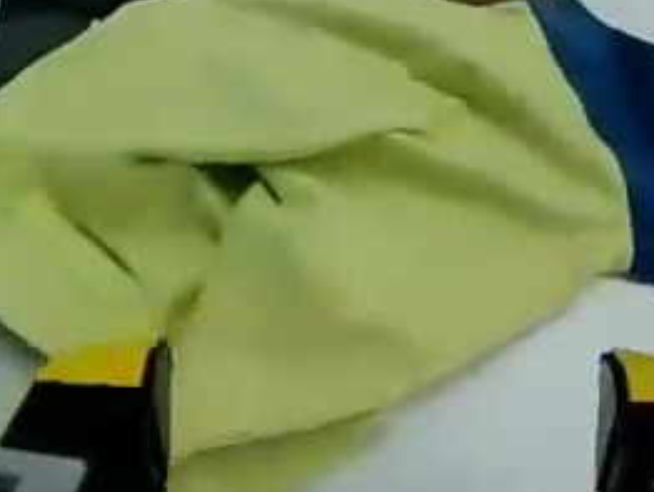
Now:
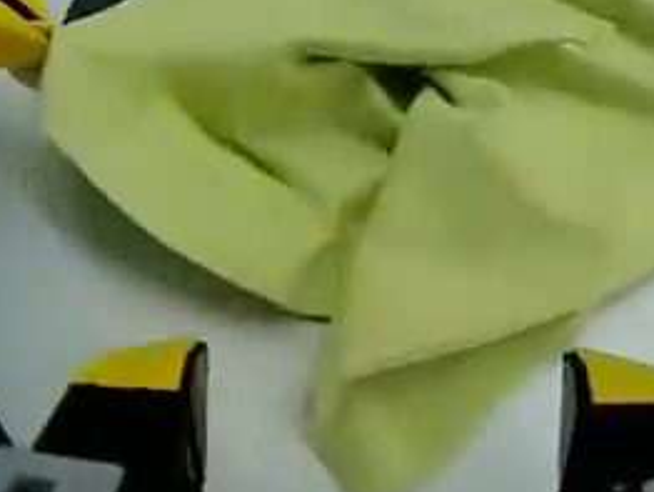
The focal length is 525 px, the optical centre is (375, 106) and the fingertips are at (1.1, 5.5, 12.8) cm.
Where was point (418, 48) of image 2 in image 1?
[244, 147]
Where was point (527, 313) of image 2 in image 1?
[331, 407]
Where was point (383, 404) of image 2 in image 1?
[214, 477]
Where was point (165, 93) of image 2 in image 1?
[35, 184]
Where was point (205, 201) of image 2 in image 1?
[59, 297]
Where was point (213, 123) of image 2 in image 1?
[74, 213]
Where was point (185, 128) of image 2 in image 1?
[51, 218]
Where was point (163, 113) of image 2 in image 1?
[32, 204]
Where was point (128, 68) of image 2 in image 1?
[1, 164]
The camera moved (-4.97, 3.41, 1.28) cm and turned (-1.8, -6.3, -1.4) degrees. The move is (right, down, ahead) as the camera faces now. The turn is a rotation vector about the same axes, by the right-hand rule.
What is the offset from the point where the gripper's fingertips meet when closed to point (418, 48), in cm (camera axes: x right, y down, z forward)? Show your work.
Match in image 1: (244, 147)
Lens distortion: small
Corrected for the turn = (244, 147) rotated by (1.8, 6.3, 1.4) degrees = (303, 127)
Parallax in x = 303 - 418 = -115 px
Pixels from centre = 303 - 375 = -72 px
Depth = (focal length × move right - pixels from centre × move ahead) / parallax = (525 × (-4.97) - (-72) × 1.28) / (-115) = (-2609.25 - (-92.16)) / (-115) = -2517.09 / (-115) = 21.9 cm
Right of the camera = (x - centre x) × depth / focal length = (418 - 375) × 21.9 / 525 = 1.8 cm
Down from the camera = (y - centre y) × depth / focal length = (48 - 106) × 21.9 / 525 = -2.4 cm
Offset = (right, down, depth) - fingertips = (1.8, -2.4, 21.9) - (1.1, 5.5, 12.8) = (0.7, -7.9, 9.1) cm
Would the fingertips close on that exact spot? no
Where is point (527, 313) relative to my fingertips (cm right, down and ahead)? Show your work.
Match in image 1: (331, 407)
Lens distortion: too large to triangulate
Depth ≈ 15.6 cm
Right of the camera ≈ 4.9 cm
Down from the camera ≈ 6.7 cm
Offset = (right, down, depth) - fingertips = (4.9, 6.7, 15.6) - (1.1, 5.5, 12.8) = (3.8, 1.2, 2.8) cm
Would the fingertips close on that exact spot? no
